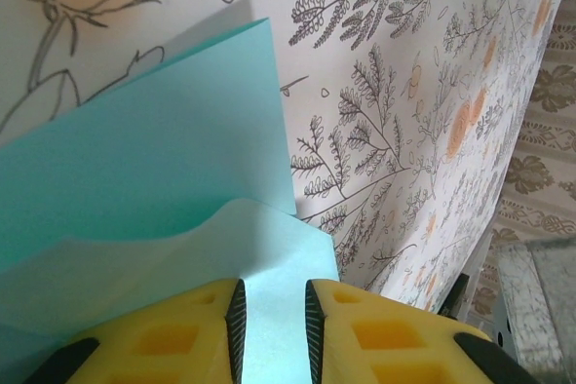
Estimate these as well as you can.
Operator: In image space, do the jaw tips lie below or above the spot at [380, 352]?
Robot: above
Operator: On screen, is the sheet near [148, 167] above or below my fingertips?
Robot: above
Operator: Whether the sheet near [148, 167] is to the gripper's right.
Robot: no
